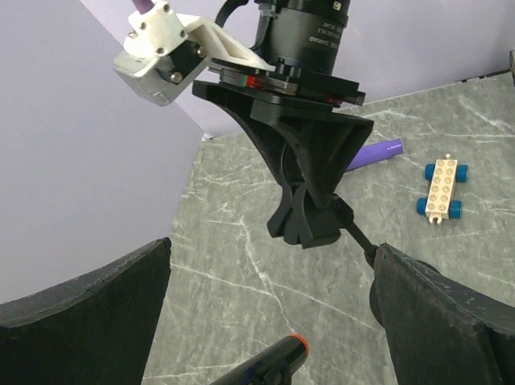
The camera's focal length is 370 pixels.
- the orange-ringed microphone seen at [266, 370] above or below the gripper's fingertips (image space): below
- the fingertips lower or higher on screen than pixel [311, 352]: higher
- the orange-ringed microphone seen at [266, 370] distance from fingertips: 18 centimeters
